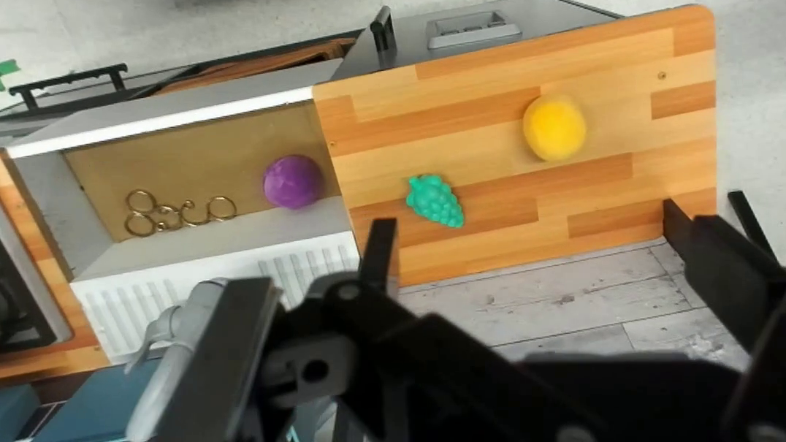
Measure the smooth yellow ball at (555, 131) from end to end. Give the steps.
Physical size: about 6.3 cm
Edge pixels: (542, 96), (565, 158)
Size in pixels = sqrt((565 - 542)^2 + (158 - 96)^2) = 66 px
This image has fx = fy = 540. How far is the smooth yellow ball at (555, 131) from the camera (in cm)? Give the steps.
Depth = focal length * physical size / size in pixels = 540 * 6.3 / 66 = 51.5 cm
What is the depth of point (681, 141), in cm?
56.4
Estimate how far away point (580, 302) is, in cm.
54.2
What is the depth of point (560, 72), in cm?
52.8
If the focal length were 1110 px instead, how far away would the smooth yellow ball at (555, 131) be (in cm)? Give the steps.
Depth = focal length * physical size / size in pixels = 1110 * 6.3 / 66 = 106.0 cm
